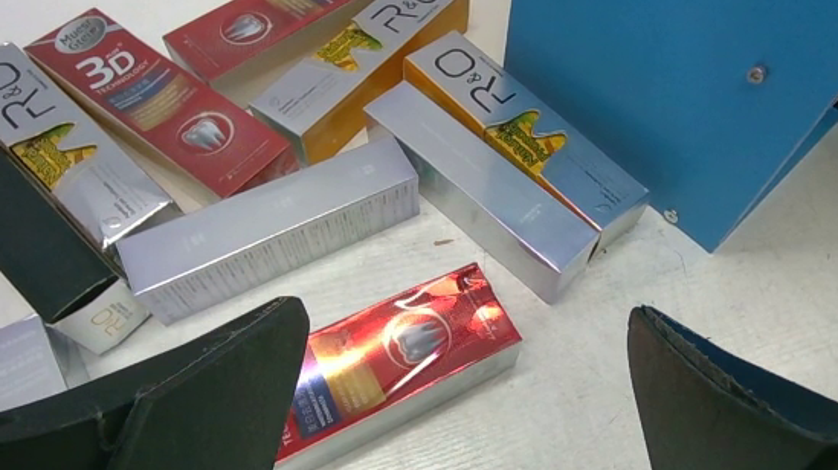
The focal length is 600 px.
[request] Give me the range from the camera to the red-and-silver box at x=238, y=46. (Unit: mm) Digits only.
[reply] 410
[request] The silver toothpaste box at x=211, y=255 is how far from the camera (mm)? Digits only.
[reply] 326
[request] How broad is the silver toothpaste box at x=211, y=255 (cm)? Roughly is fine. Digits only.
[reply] 5
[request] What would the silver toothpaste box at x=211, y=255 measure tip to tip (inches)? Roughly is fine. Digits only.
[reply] 7
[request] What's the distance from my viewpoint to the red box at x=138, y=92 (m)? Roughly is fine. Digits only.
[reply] 0.39
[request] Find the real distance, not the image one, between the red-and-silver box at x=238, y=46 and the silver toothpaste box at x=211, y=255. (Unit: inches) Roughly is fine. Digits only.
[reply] 7
